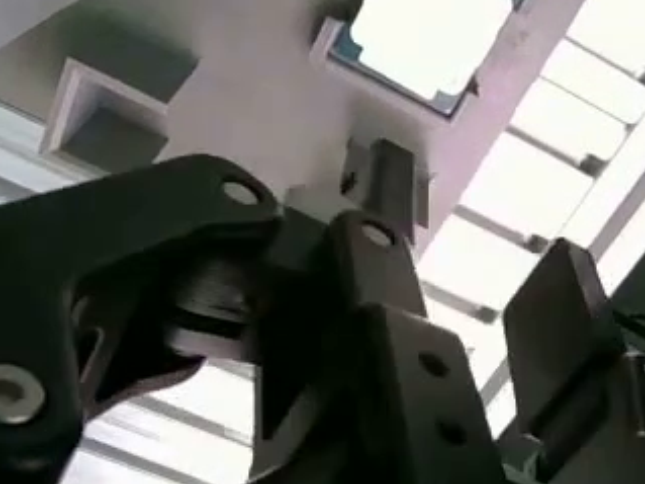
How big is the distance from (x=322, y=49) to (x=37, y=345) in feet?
0.689

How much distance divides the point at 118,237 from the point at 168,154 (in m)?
0.221

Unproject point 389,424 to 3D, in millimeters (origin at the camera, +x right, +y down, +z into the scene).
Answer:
(7, 19, 81)

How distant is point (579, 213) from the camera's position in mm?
312

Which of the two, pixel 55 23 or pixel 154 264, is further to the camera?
pixel 55 23

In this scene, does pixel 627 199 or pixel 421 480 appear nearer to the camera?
pixel 421 480

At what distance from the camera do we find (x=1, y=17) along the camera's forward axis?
0.200 metres

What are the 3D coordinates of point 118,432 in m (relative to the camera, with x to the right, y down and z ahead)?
(-0.098, 0.093, 0.398)

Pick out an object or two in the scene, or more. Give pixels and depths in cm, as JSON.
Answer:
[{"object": "cpu", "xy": [429, 13], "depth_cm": 25.9}]

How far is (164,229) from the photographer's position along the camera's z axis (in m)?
0.103

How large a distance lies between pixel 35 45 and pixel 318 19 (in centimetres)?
10.2

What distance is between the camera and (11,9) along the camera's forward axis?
204mm

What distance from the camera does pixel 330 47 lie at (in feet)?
0.895

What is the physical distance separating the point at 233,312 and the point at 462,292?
0.235 meters

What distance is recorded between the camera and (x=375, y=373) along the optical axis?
0.088 metres

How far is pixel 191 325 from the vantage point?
0.112 metres

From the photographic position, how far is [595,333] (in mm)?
126

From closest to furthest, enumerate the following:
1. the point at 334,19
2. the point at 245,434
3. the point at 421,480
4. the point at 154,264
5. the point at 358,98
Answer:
the point at 421,480 < the point at 154,264 < the point at 334,19 < the point at 358,98 < the point at 245,434
